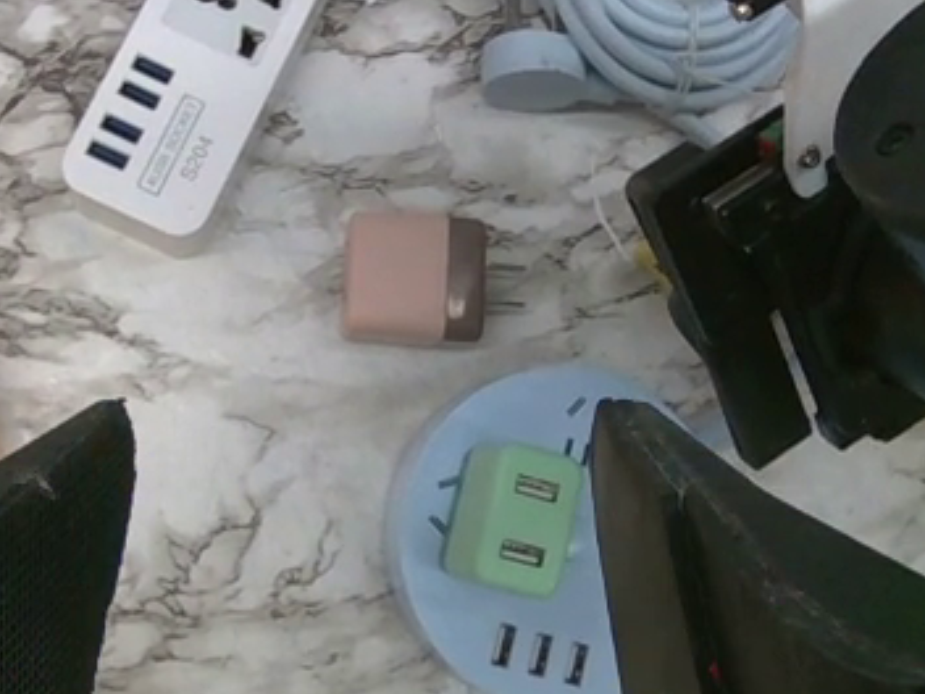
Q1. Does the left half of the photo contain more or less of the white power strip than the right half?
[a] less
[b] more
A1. [b] more

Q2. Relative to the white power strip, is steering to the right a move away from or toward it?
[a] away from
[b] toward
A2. [a] away from

